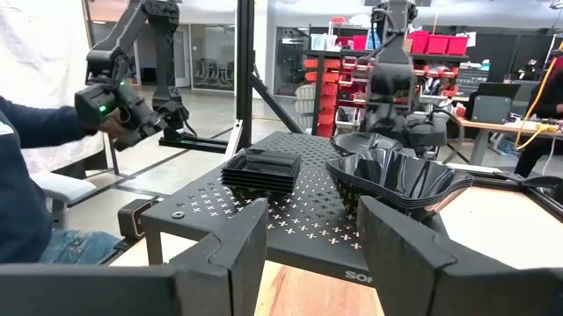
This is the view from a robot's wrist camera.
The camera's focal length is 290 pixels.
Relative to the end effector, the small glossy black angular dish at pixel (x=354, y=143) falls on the right.
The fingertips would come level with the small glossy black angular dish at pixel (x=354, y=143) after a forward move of 322 mm.
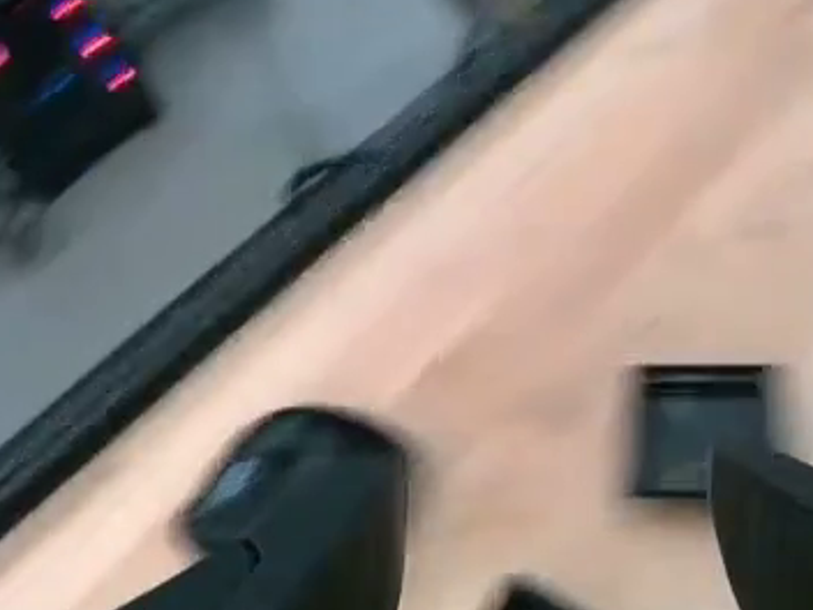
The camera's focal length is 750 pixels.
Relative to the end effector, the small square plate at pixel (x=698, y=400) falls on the right.
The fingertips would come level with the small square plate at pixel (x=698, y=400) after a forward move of 200 mm.
